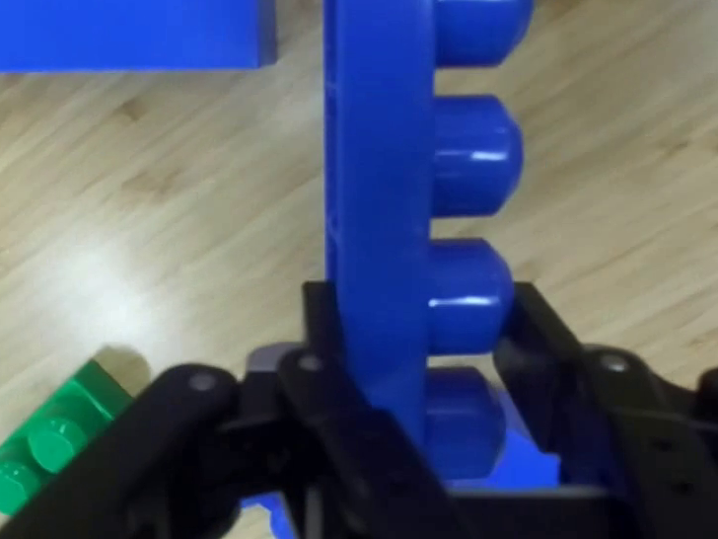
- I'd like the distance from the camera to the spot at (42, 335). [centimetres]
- I'd say 29.4 centimetres.
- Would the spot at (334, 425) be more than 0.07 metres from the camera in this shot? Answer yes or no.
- Yes
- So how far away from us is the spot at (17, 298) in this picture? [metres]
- Somewhere near 0.290 metres.
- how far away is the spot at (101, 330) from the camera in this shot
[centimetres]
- The spot at (101, 330) sits about 29.1 centimetres away.
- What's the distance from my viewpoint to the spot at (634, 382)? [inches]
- It's 4.9 inches away.
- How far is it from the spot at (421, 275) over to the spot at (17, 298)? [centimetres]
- My estimate is 21.3 centimetres.
